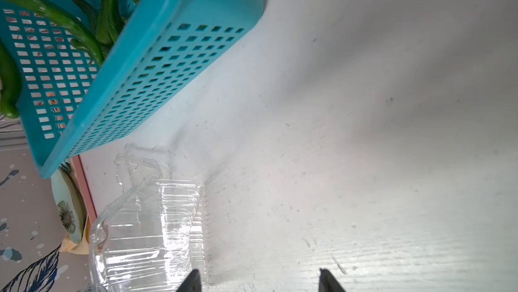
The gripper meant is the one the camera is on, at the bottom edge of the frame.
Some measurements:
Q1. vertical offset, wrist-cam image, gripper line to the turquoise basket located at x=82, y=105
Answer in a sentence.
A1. Moving 2in up aligns it.

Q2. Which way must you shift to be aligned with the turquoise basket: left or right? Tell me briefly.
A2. Hmm, left.

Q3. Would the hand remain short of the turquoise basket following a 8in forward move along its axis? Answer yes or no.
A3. No

